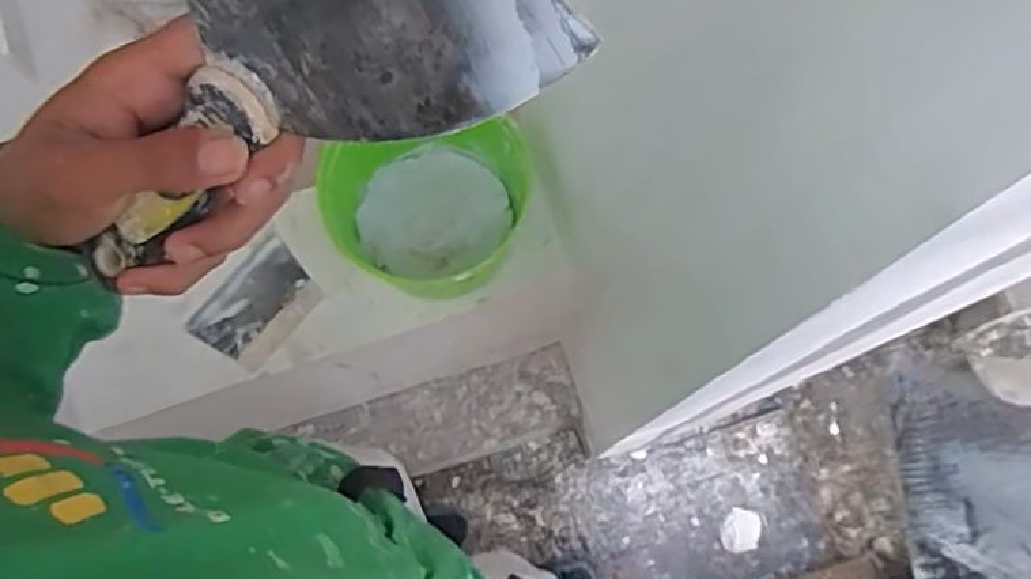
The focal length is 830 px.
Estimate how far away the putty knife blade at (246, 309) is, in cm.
96.2
